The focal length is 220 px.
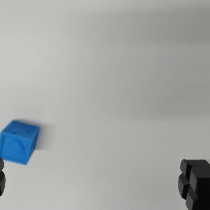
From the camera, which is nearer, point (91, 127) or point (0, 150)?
point (0, 150)

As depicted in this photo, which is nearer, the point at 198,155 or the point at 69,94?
the point at 69,94

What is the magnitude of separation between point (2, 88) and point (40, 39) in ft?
0.375

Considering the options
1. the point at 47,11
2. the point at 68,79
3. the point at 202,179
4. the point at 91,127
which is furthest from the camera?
the point at 91,127

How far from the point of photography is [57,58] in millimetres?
387

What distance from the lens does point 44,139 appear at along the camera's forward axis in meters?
0.435

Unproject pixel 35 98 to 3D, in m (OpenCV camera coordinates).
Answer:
(-0.128, -0.013, 0.408)

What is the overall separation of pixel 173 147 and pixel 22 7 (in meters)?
0.376

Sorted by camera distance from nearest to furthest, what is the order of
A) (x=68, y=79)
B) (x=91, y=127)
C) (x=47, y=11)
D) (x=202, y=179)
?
(x=202, y=179) → (x=47, y=11) → (x=68, y=79) → (x=91, y=127)

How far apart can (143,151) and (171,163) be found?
0.214 feet

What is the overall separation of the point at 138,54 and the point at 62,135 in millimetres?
209

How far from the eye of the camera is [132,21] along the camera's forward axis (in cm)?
37.2

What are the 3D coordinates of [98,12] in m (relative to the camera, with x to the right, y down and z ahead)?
(-0.010, -0.152, 0.366)

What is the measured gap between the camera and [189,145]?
0.450 metres

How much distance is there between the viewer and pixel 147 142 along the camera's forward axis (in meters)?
0.445

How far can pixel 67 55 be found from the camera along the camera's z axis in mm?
386

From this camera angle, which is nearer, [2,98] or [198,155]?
[2,98]

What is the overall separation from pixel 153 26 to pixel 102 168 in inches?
11.36

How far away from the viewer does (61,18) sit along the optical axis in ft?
1.203

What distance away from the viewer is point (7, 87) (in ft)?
1.312

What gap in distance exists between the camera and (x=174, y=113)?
427mm

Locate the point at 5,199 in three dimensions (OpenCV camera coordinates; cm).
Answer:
(-21.7, 20.6, 47.6)

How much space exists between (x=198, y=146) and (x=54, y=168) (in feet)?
0.963
